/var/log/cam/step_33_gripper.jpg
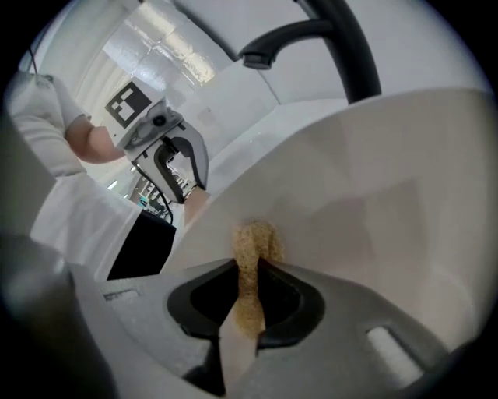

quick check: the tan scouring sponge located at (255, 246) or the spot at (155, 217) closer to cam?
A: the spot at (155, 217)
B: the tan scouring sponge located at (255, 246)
B
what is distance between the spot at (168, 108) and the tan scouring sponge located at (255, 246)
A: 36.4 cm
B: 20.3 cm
B
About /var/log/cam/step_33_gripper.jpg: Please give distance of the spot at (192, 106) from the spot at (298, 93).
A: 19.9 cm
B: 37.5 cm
B
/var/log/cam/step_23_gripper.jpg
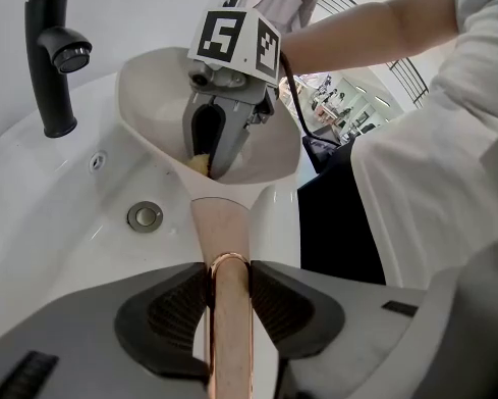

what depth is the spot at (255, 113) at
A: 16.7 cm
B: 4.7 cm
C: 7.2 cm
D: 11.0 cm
A
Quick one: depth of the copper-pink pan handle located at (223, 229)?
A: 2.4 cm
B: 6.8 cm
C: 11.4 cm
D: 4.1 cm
C
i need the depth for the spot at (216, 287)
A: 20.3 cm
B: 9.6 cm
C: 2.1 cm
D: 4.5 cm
B
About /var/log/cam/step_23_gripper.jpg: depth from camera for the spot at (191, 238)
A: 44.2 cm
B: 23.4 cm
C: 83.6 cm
B
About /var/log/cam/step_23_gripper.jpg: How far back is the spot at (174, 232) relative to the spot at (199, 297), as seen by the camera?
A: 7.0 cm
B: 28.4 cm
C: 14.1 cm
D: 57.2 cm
C
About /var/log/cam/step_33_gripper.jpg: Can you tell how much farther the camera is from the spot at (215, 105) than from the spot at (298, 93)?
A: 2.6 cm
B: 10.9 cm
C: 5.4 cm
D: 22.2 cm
B
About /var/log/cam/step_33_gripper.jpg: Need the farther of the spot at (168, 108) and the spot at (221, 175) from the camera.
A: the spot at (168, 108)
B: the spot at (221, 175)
B
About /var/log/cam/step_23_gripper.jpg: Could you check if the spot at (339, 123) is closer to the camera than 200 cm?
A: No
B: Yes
A
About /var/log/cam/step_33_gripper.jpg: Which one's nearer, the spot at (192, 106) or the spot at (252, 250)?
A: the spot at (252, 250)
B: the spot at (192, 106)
A
